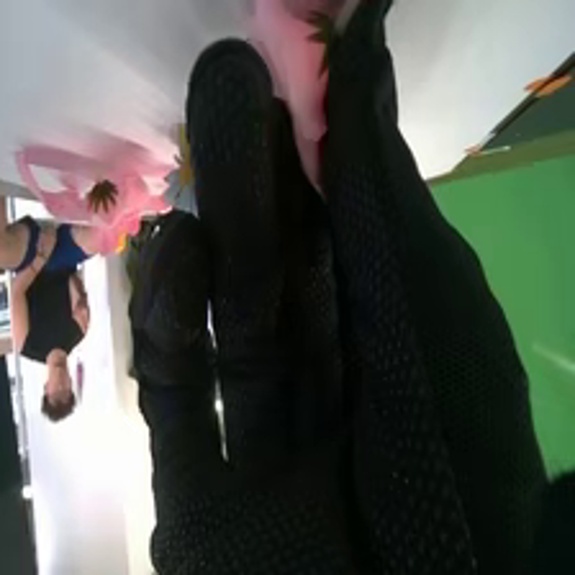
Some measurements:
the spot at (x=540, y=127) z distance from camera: 233 millimetres.
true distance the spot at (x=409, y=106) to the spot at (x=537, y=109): 102 millimetres.
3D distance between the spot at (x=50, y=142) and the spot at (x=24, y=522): 685 millimetres.
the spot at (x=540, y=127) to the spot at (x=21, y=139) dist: 348 millimetres.
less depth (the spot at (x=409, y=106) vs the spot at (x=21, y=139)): The spot at (x=21, y=139).
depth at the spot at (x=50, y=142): 145 millimetres.
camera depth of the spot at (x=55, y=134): 141 millimetres.
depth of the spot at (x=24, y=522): 588 millimetres.
